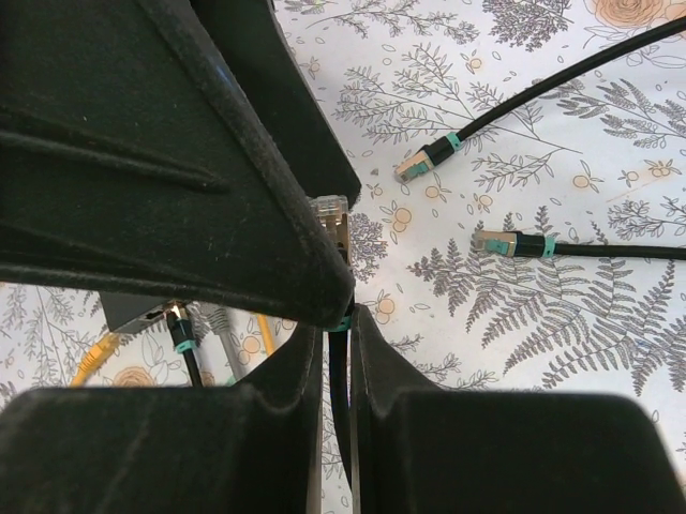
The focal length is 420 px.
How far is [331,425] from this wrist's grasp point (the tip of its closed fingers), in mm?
135

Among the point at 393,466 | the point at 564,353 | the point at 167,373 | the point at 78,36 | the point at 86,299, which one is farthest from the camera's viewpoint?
the point at 86,299

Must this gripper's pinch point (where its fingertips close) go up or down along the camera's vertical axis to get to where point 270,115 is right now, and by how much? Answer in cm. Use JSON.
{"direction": "up", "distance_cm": 7.6}

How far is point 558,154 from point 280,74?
0.611ft

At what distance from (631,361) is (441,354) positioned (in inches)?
3.96

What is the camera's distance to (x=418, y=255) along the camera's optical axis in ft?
0.875

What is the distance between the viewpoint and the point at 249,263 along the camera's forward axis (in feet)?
0.266

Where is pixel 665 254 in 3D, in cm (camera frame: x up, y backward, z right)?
(0.4, -22.5, 17.4)

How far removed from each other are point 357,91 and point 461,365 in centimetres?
20.2

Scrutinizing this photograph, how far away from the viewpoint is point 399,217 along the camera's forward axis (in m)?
0.275

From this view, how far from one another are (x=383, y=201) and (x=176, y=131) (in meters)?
0.218

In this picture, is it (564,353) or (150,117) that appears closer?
(150,117)

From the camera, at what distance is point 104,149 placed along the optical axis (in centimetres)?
7.0

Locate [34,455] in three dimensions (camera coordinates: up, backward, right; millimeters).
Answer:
(-14, -31, -23)

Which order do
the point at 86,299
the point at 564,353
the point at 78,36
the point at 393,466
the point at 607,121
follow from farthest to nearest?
the point at 86,299 → the point at 607,121 → the point at 564,353 → the point at 78,36 → the point at 393,466

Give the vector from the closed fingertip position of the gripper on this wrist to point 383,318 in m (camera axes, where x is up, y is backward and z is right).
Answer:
(-0.016, -0.114, 0.026)

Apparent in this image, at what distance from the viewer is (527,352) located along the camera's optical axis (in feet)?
0.782

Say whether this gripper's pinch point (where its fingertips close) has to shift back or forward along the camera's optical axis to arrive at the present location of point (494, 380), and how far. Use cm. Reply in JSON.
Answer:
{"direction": "forward", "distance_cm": 9.0}

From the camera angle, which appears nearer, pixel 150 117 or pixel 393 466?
pixel 393 466

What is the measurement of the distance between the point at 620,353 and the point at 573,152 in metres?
0.121

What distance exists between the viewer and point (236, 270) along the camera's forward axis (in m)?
0.081

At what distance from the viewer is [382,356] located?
0.096 meters

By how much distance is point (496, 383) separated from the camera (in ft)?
0.784

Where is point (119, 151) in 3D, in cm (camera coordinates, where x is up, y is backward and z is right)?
(1.9, -7.0, -3.8)

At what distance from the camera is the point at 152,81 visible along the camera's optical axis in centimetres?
6.7

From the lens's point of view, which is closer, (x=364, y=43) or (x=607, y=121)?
(x=607, y=121)
